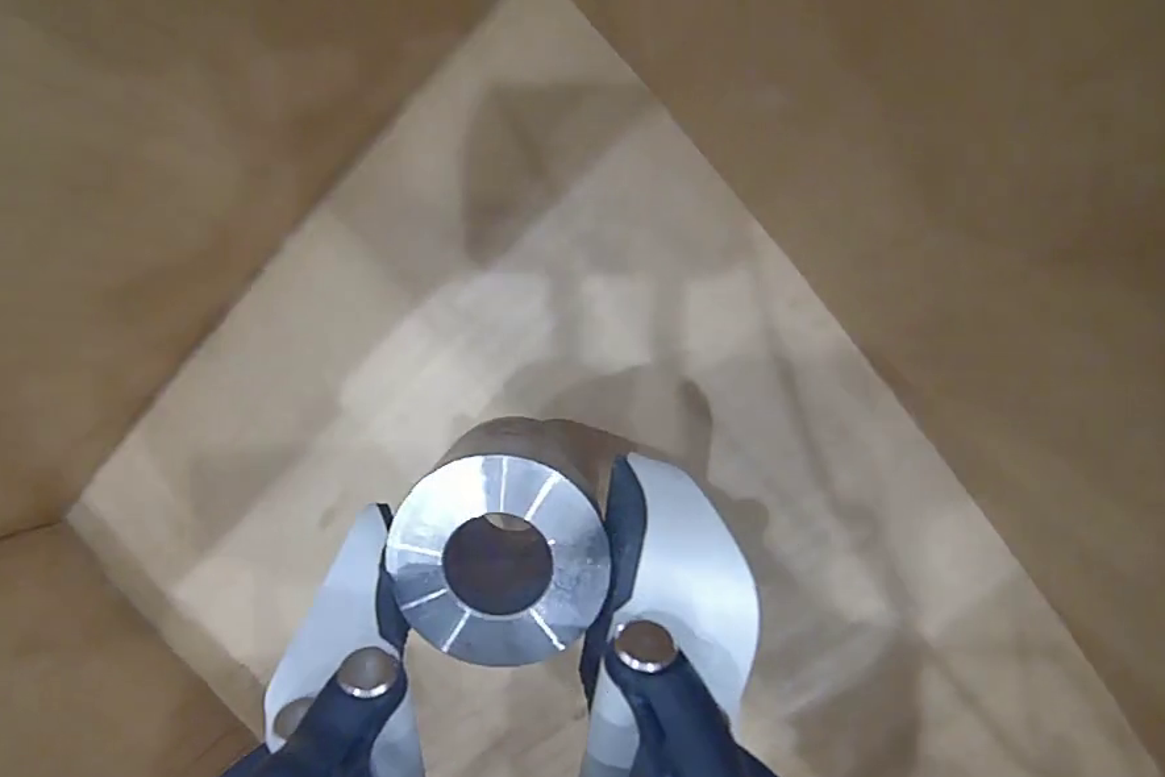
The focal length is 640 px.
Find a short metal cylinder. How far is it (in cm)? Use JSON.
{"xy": [495, 560], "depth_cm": 11.2}
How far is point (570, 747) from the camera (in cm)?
20.0
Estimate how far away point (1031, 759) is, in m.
0.179
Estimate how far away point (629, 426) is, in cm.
17.8
